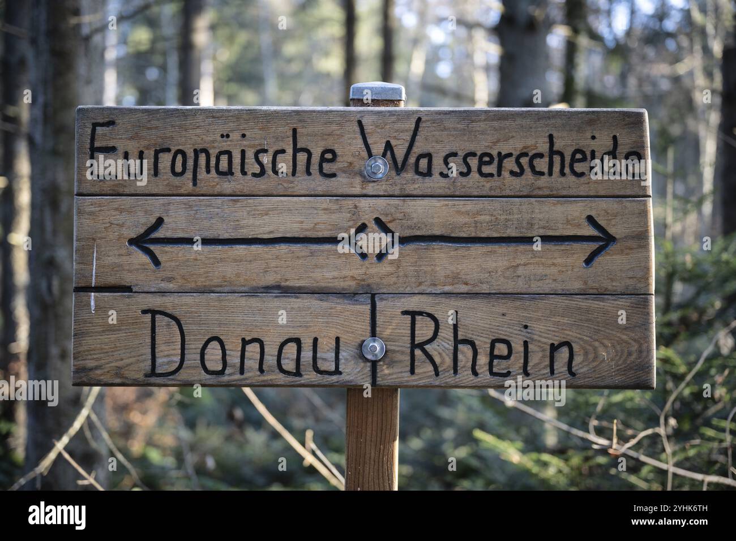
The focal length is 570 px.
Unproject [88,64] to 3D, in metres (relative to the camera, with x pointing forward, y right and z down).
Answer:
(2.92, -1.44, -1.06)

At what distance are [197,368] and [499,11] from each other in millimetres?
5504

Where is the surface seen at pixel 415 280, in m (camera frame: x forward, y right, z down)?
(1.45, 0.12, 0.03)

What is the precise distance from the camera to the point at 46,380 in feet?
9.18

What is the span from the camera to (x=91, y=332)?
1451 millimetres

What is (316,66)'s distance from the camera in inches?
915

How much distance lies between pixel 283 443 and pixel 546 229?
249 inches

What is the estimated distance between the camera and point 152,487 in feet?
17.3

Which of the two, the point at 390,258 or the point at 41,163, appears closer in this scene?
the point at 390,258

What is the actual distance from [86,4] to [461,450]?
4736mm

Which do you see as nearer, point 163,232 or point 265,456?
point 163,232

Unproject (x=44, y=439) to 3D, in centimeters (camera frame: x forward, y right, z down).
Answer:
(287, -163, 85)

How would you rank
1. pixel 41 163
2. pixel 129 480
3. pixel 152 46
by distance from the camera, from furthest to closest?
1. pixel 152 46
2. pixel 129 480
3. pixel 41 163

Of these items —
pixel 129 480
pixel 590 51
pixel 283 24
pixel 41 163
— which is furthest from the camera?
pixel 590 51

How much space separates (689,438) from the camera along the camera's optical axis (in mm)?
2760

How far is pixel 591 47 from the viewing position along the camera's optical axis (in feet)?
24.3

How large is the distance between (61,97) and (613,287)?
267 cm

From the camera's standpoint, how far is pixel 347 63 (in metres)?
9.81

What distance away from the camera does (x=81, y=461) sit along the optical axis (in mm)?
2990

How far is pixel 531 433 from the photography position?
434 cm

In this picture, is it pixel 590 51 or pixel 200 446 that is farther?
pixel 590 51

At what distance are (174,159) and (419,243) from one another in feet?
2.19

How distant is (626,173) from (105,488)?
298cm
